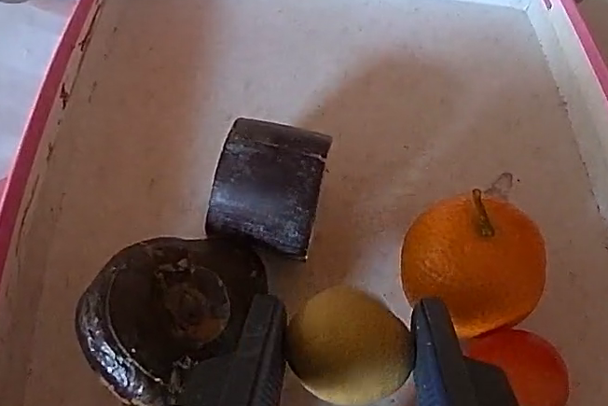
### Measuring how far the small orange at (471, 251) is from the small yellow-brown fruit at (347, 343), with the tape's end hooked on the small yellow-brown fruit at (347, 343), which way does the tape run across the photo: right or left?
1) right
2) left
1) right

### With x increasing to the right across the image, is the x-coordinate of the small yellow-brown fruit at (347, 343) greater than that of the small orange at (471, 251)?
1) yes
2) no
2) no

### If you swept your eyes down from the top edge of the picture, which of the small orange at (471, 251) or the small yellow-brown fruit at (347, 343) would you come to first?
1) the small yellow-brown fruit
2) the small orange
2) the small orange

